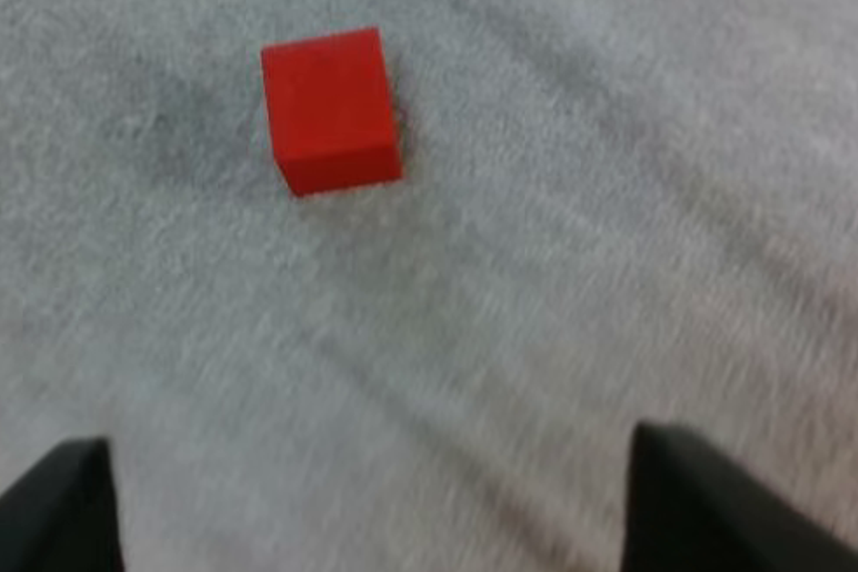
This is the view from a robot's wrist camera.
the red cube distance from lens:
34 centimetres.
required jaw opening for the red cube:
4 centimetres.
